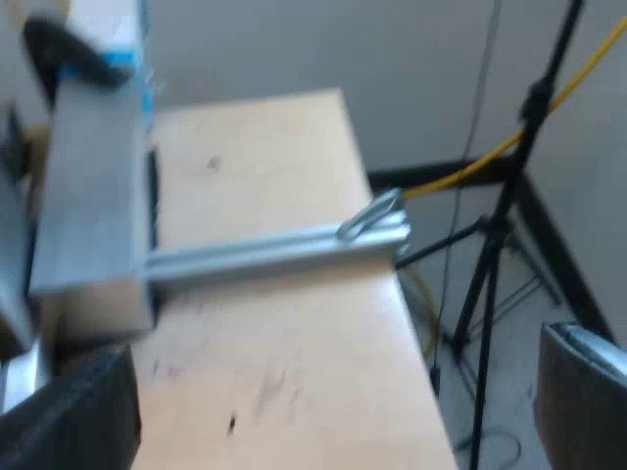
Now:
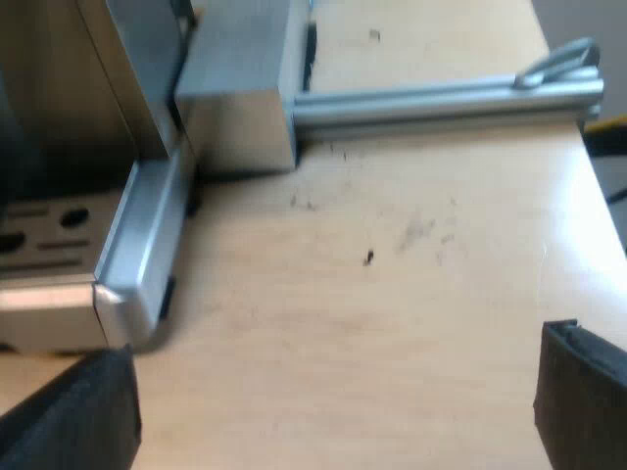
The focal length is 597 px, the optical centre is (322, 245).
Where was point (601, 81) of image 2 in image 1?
[407, 226]
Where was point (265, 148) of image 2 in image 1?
[123, 316]
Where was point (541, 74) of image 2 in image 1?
[360, 225]
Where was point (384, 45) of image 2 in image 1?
[222, 178]
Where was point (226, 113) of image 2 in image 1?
[82, 297]
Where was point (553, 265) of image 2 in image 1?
[383, 408]
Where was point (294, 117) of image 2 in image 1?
[148, 281]
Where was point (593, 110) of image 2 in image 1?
[403, 249]
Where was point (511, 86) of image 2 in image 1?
[336, 236]
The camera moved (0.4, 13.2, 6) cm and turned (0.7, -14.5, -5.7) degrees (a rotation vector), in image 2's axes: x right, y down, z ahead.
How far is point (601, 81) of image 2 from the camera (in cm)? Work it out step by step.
Same point in image 1: (407, 226)
Lens distortion: small
With the camera's turn undone = (407, 226) rotated by (-0.7, 14.5, 5.7) degrees = (572, 249)
Disparity in y = 249 - 81 = 168 px
Pixels from centre = 249 - 245 = 4 px
Depth = (focal length × move down - pixels from centre × move ahead) / disparity = (597 × 13.2 - 4 × 6) / 168 = (7880.4 - 24) / 168 = 7856.4 / 168 = 46.8 cm
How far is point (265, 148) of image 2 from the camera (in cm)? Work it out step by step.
Same point in image 1: (123, 316)
Lens distortion: small
With the camera's turn undone = (123, 316) rotated by (-0.7, 14.5, 5.7) degrees = (275, 308)
Disparity in y = 308 - 148 = 160 px
Pixels from centre = 308 - 245 = 63 px
Depth = (focal length × move down - pixels from centre × move ahead) / disparity = (597 × 13.2 - 63 × 6) / 160 = (7880.4 - 378) / 160 = 7502.4 / 160 = 46.9 cm
